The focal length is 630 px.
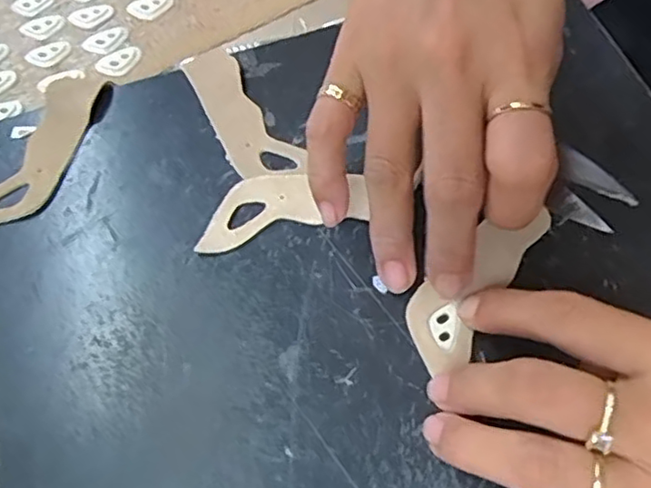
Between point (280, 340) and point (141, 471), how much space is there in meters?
0.068

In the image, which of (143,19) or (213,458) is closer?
(213,458)

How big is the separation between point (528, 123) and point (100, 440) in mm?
184

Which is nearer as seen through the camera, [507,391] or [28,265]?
[507,391]

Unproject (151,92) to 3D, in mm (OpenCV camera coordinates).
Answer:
(-84, -73, 306)

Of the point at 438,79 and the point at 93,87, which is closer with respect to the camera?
the point at 438,79

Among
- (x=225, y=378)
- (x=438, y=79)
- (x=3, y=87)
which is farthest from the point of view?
(x=3, y=87)

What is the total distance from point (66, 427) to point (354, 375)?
108 mm

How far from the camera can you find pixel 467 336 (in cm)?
23.9

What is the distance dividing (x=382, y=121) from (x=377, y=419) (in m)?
0.107

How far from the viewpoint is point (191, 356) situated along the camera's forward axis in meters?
0.243

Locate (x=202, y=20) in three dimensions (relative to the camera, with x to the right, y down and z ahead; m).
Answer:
(-0.069, -0.126, 0.355)

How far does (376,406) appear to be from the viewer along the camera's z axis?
231mm

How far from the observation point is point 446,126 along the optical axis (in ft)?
0.683

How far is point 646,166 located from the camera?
27.3 cm

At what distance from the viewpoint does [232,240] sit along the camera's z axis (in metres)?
0.264

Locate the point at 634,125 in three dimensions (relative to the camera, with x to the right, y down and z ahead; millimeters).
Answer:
(137, -53, 284)

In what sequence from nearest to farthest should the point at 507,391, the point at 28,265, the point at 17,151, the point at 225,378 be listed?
the point at 507,391 < the point at 225,378 < the point at 28,265 < the point at 17,151

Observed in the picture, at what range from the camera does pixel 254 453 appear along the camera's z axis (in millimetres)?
226

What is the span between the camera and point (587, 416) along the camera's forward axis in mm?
179

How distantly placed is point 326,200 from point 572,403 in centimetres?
10.8

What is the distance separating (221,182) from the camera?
10.99 inches

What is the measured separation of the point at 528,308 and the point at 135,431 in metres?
0.147
